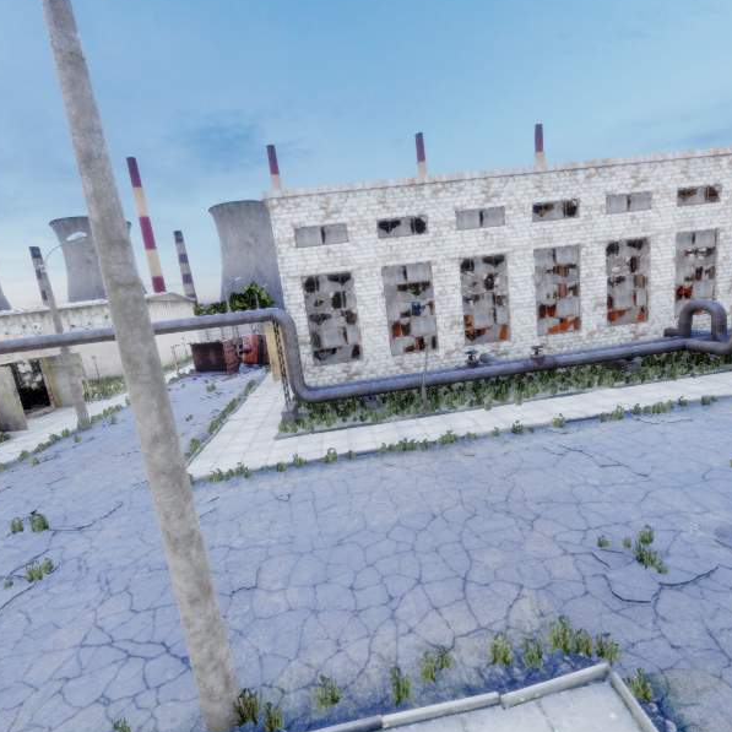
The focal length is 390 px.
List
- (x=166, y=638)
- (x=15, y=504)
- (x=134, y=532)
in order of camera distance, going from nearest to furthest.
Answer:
(x=166, y=638) → (x=134, y=532) → (x=15, y=504)

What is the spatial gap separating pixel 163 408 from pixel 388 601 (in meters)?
5.17

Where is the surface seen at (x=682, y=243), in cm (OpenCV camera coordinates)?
(3390, -1311, 4136)

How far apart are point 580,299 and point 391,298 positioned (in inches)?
796

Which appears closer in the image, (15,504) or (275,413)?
(15,504)

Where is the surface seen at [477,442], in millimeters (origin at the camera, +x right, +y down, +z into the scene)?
(3875, 2636, 13432)

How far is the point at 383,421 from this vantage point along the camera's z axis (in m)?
16.7

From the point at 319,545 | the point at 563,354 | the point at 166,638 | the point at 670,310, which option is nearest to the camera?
the point at 166,638

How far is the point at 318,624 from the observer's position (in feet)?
21.6

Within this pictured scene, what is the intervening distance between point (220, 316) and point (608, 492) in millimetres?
15742

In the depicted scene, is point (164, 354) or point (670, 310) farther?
point (164, 354)

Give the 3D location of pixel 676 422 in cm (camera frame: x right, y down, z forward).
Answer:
(1045, 190, 1288)

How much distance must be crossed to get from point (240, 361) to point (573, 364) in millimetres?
33429

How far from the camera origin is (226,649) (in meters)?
5.07

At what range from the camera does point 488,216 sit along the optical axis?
35651 mm

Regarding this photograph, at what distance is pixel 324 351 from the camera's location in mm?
40955

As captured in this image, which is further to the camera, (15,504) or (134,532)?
(15,504)

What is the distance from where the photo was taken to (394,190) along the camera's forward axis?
21574 mm

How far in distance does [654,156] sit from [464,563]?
2604cm

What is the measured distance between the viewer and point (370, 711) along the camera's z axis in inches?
199

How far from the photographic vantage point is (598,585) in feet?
21.6

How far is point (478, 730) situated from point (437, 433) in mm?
10343

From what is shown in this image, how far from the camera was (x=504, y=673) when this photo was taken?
17.4 feet
